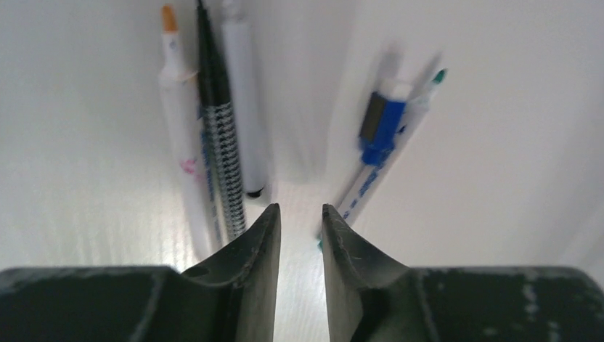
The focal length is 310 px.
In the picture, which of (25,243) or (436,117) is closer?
(25,243)

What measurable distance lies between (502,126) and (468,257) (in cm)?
12.6

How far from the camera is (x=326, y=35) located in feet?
0.395

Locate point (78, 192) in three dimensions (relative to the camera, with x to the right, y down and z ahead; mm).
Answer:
(-84, 8, 116)

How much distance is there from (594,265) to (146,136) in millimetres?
558

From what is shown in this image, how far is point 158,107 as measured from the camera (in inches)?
4.38

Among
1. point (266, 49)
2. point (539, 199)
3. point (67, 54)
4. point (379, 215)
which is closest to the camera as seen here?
point (67, 54)

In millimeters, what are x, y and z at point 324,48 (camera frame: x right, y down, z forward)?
(9, -48, 123)

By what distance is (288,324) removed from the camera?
21.5cm

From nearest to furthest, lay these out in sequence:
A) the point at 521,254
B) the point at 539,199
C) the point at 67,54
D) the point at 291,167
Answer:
the point at 67,54 → the point at 291,167 → the point at 539,199 → the point at 521,254

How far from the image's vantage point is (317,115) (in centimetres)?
13.8

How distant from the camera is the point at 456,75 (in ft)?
0.509

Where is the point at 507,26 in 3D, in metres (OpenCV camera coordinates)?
(0.100, -0.071, 0.151)

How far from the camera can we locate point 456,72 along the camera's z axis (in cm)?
15.4

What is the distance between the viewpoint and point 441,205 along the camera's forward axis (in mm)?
209

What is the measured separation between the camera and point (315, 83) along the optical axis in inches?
5.09

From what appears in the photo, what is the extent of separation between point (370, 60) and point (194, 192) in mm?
92

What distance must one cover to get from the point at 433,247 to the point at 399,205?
6.7cm

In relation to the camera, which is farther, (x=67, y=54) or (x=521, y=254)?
(x=521, y=254)

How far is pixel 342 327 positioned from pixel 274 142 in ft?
0.270

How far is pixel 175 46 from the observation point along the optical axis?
99mm

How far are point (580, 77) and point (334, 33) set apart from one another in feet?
0.579
